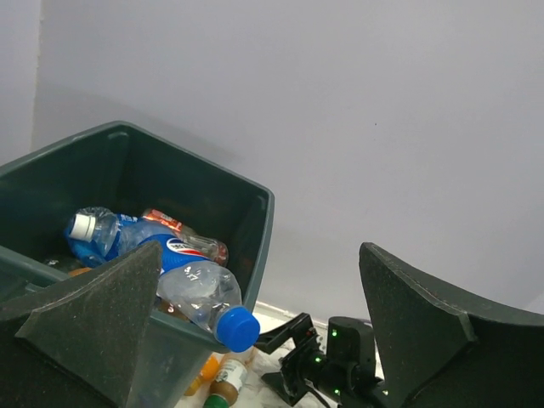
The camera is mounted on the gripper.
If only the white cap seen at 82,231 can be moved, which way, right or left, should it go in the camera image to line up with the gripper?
right
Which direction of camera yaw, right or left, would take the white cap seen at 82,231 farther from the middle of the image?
right
